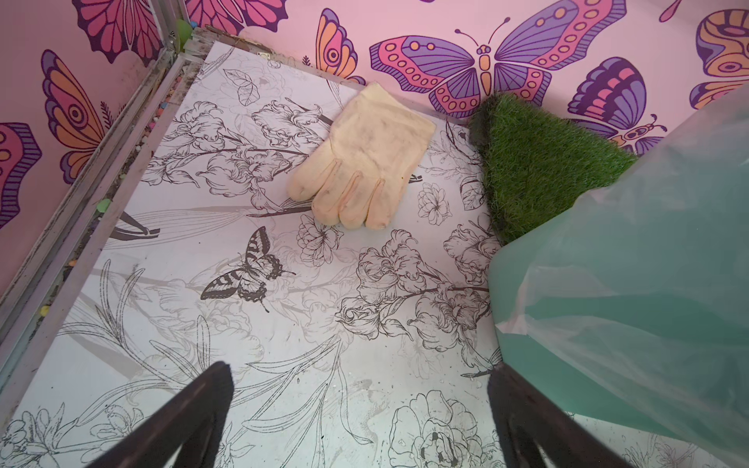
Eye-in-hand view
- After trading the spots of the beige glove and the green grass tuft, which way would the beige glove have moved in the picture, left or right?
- right
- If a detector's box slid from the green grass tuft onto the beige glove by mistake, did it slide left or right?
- left
